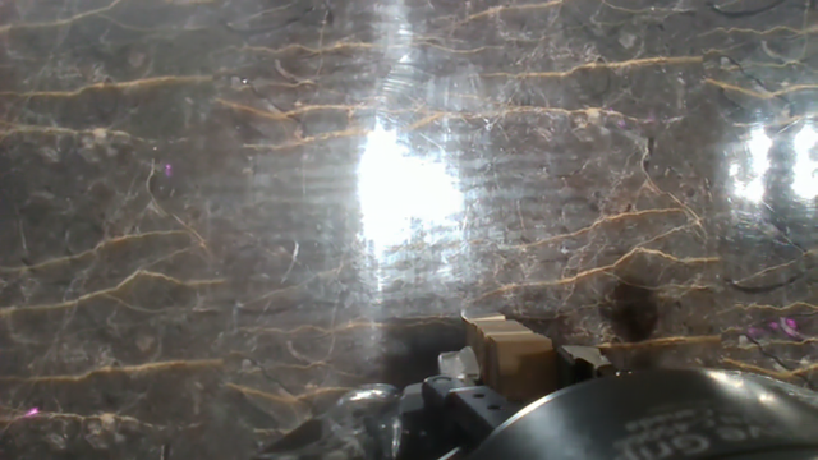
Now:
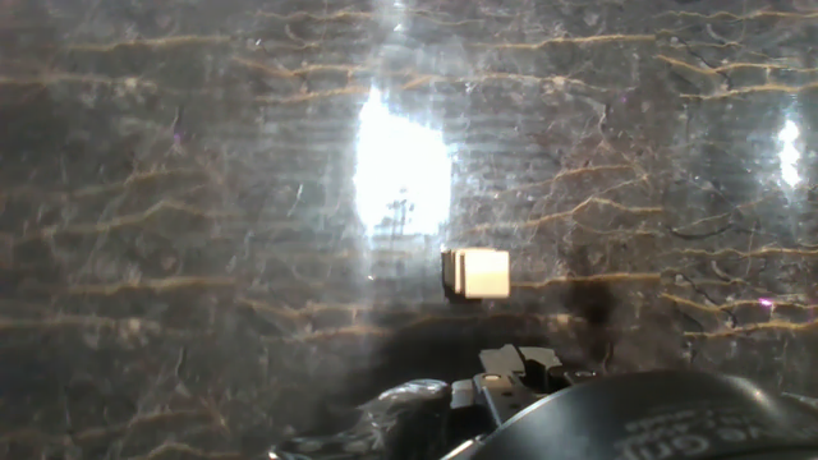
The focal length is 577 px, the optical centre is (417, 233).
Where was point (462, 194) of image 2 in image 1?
[483, 249]
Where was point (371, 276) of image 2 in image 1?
[381, 350]
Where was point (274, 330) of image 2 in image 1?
[268, 420]
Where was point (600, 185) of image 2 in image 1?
[646, 233]
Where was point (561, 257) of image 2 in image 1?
[604, 320]
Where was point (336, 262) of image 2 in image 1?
[340, 335]
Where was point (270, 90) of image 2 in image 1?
[259, 135]
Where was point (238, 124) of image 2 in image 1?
[222, 177]
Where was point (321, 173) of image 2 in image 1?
[320, 229]
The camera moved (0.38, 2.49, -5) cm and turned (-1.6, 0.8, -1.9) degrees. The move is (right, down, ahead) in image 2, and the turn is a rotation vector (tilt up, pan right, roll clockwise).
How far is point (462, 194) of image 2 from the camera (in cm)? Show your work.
Same point in image 1: (483, 249)
Lens distortion: small
Corrected for the turn = (483, 249) rotated by (1.6, -0.8, 1.9) degrees = (475, 235)
Disparity in y = 235 - 194 = 41 px
Pixels from centre = 235 - 233 = 2 px
Depth = (focal length × move down - pixels from centre × move ahead) / disparity = (577 × 2.49 - 2 × (-5)) / 41 = (1436.73 - (-10)) / 41 = 1446.73 / 41 = 35.3 cm
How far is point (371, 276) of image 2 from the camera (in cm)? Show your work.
Same point in image 1: (381, 350)
Lens distortion: small
Corrected for the turn = (381, 350) rotated by (1.6, -0.8, 1.9) degrees = (370, 332)
Disparity in y = 332 - 276 = 56 px
Pixels from centre = 332 - 233 = 99 px
Depth = (focal length × move down - pixels from centre × move ahead) / disparity = (577 × 2.49 - 99 × (-5)) / 56 = (1436.73 - (-495)) / 56 = 1931.73 / 56 = 34.5 cm
